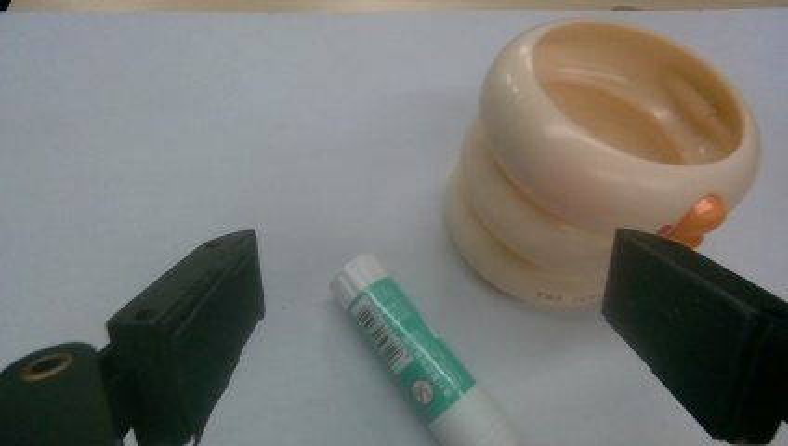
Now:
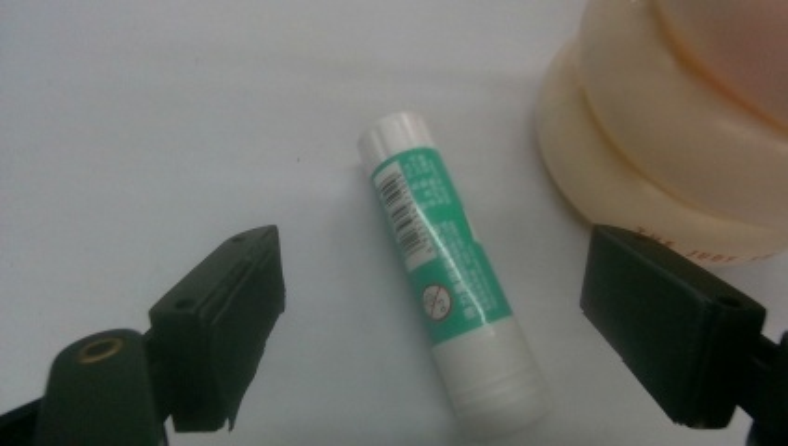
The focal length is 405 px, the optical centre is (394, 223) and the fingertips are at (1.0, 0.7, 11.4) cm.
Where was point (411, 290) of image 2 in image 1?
[399, 387]
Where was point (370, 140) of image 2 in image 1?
[339, 282]
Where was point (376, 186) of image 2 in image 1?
[353, 316]
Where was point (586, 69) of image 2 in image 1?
[472, 197]
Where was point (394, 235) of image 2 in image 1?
[378, 349]
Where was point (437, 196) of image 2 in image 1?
[400, 313]
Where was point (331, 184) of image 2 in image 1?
[315, 320]
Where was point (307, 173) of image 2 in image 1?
[294, 317]
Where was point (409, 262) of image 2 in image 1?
[395, 368]
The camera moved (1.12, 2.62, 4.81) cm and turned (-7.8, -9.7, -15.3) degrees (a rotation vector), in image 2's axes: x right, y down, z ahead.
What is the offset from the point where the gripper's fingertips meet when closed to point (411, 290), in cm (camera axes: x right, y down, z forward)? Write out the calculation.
Match in image 1: (399, 387)
Lens distortion: small
With the camera's turn undone = (399, 387) rotated by (7.8, 9.7, 15.3) degrees = (431, 332)
Parallax in y = 332 - 290 = 42 px
Pixels from centre = 332 - 223 = 109 px
Depth = (focal length · move down - pixels from centre · move ahead) / parallax = (405 · 2.62 - 109 · 4.81) / 42 = (1061.1 - 524.29) / 42 = 536.81 / 42 = 12.8 cm
Right of the camera = (x - centre x) · depth / focal length = (411 - 394) · 12.8 / 405 = 0.5 cm
Down from the camera = (y - centre y) · depth / focal length = (290 - 223) · 12.8 / 405 = 2.1 cm
Offset = (right, down, depth) - fingertips = (0.5, 2.1, 12.8) - (1.0, 0.7, 11.4) = (-0.5, 1.4, 1.4) cm
Between the fingers? maybe
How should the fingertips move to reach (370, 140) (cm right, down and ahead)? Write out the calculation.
Match in image 1: (339, 282)
Lens distortion: small
With the camera's turn undone = (339, 282) rotated by (7.8, 9.7, 15.3) degrees = (401, 219)
Parallax in y = 219 - 140 = 79 px
Pixels from centre = 219 - 223 = -4 px
Depth = (focal length · move down - pixels from centre · move ahead) / parallax = (405 · 2.62 - (-4) · 4.81) / 79 = (1061.1 - (-19.24)) / 79 = 1080.34 / 79 = 13.7 cm
Right of the camera = (x - centre x) · depth / focal length = (370 - 394) · 13.7 / 405 = -0.8 cm
Down from the camera = (y - centre y) · depth / focal length = (140 - 223) · 13.7 / 405 = -2.8 cm
Offset = (right, down, depth) - fingertips = (-0.8, -2.8, 13.7) - (1.0, 0.7, 11.4) = (-1.8, -3.5, 2.3) cm
Between the fingers? no
